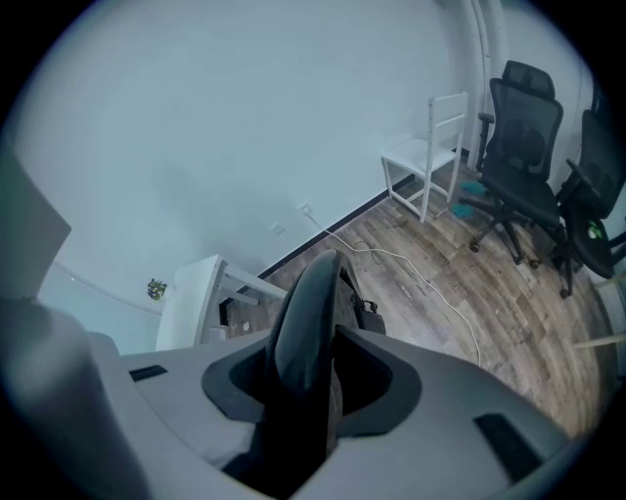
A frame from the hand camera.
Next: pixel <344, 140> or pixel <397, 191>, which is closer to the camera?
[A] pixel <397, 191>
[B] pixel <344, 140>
B

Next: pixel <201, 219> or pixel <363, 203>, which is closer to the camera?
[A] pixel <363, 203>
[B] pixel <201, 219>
B

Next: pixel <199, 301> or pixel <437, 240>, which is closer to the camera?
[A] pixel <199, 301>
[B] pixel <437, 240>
A

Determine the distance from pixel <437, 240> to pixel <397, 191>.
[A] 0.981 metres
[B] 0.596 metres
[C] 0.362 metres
B

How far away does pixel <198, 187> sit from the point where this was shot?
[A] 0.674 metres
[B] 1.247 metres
A

